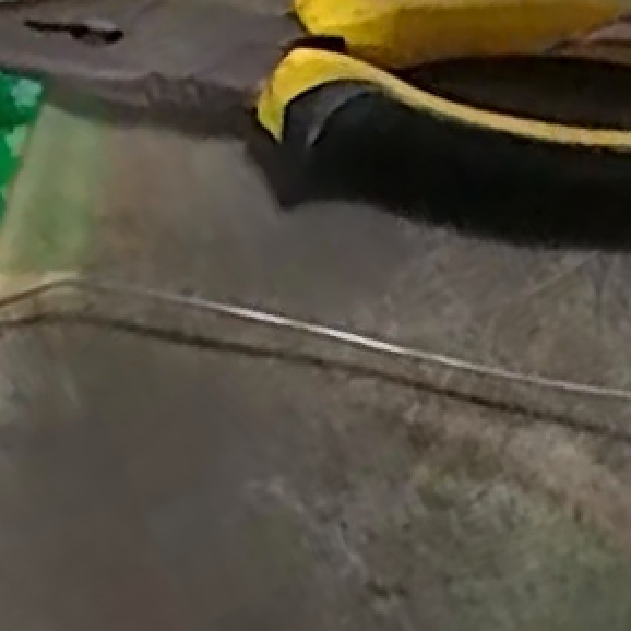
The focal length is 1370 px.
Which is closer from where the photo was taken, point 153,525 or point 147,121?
point 153,525

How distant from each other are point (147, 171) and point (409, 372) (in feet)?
0.230

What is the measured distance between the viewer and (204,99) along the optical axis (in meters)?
0.289

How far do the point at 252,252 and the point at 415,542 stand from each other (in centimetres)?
7.1

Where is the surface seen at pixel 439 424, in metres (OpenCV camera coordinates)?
(0.024, 0.021, 0.268)

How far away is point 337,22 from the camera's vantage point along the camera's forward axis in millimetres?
286

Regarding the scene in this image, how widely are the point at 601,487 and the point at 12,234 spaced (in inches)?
5.02

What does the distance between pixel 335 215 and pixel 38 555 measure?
0.307 feet

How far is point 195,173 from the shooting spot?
0.291 metres

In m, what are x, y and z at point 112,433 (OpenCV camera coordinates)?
(-0.039, 0.023, 0.263)

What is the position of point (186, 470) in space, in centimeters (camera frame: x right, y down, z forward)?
(-2.5, 3.0, 26.2)

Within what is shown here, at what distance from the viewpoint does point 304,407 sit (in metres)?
0.268

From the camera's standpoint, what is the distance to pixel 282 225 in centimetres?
29.0

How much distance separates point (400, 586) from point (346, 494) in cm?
2.1

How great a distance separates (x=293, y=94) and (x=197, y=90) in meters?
0.021

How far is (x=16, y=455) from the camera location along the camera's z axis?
0.259m

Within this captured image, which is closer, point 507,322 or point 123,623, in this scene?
point 123,623

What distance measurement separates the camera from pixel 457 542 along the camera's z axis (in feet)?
0.848

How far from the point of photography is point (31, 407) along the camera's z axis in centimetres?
26.4

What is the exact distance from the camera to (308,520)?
259 mm

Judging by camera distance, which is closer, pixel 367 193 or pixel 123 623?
pixel 123 623
